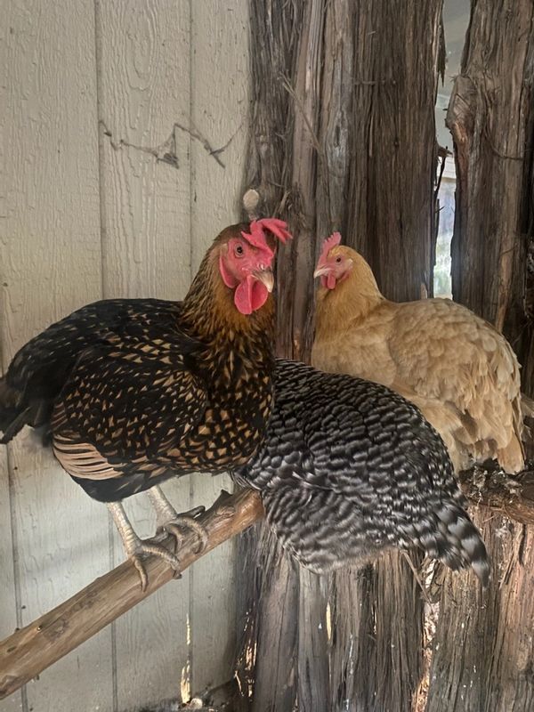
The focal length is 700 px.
(1) narrower than 500 mm, the barred black and white hen @ (358, 475)? Write 1 for yes and 0 for no.
Solution: 1
(2) Estimate how far from the lens the barred black and white hen @ (358, 475) is. Give it in millimeters. No need to be exact. Answer in a sentence.
Solution: That's 699 mm.
